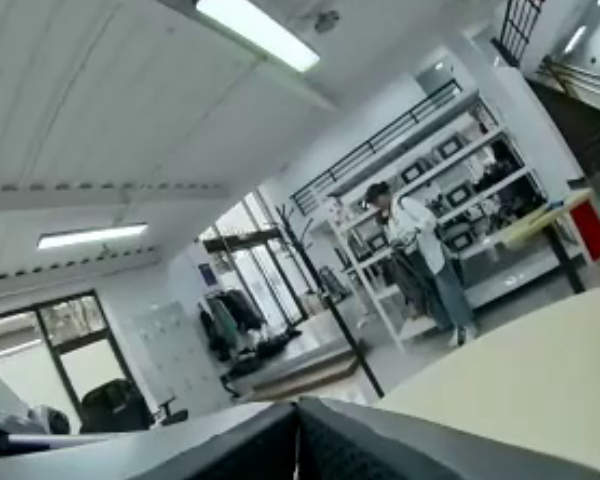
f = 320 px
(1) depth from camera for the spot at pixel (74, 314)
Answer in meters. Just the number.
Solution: 4.10
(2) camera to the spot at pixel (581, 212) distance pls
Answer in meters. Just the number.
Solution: 2.34
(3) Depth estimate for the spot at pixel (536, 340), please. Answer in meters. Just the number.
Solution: 0.60
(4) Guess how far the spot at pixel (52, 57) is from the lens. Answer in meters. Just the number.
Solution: 1.49
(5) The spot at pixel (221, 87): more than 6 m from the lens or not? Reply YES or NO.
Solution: NO
